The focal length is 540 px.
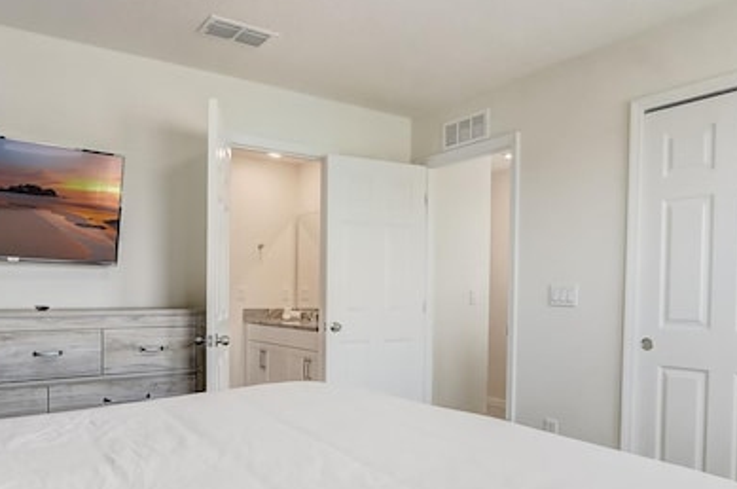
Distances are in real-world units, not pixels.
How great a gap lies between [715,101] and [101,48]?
3.23 m

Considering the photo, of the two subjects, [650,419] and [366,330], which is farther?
[366,330]

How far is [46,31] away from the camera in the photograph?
2944 mm

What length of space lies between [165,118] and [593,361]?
2.91m

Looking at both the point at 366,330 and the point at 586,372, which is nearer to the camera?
the point at 586,372

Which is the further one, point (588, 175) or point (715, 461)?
point (588, 175)

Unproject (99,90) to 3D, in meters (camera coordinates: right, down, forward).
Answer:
(-1.57, -0.88, 3.15)

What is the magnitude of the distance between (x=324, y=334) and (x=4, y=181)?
2028 millimetres

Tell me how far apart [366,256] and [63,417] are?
248 centimetres

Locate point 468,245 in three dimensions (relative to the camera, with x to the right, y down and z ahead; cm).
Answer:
(82, 3, 455)

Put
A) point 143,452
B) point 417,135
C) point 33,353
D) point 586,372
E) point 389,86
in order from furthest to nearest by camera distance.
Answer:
point 417,135
point 389,86
point 586,372
point 33,353
point 143,452

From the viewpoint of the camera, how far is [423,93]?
12.9ft

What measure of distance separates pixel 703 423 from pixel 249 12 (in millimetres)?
2984

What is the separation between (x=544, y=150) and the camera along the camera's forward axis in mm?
3421

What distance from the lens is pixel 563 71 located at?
336 cm

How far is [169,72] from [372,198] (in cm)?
154

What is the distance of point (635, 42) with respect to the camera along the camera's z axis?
304 centimetres

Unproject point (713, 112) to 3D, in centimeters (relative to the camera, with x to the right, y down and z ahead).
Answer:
(162, -60, 271)

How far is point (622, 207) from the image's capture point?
9.90ft

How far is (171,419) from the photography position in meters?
1.56

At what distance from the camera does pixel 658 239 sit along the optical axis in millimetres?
2852

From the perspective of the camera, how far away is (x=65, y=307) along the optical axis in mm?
2953

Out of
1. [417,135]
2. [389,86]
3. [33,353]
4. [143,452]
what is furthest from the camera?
[417,135]
